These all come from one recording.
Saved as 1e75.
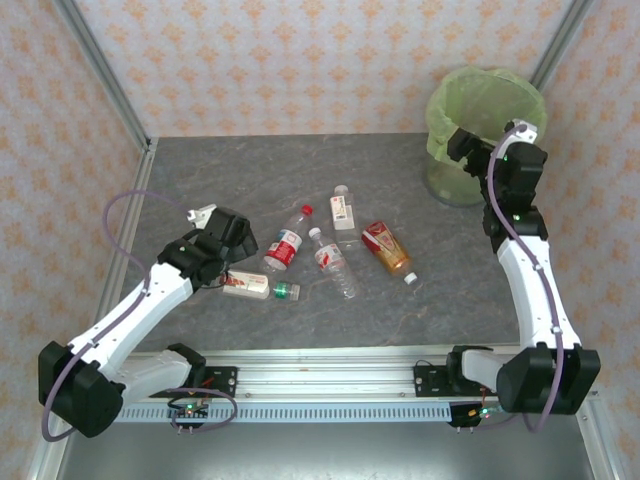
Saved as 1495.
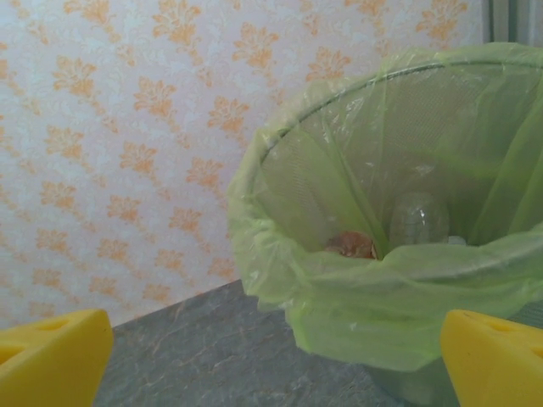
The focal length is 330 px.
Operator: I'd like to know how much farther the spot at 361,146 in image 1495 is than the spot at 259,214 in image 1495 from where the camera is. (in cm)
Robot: ~12.8 centimetres
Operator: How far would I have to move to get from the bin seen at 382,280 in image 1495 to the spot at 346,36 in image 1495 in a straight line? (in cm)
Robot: ~33.3 centimetres
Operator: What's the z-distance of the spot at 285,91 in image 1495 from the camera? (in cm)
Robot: ~42.9 centimetres
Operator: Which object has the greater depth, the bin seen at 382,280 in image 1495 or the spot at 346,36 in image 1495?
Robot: the spot at 346,36 in image 1495
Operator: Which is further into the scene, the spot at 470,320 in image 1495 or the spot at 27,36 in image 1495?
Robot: the spot at 27,36 in image 1495
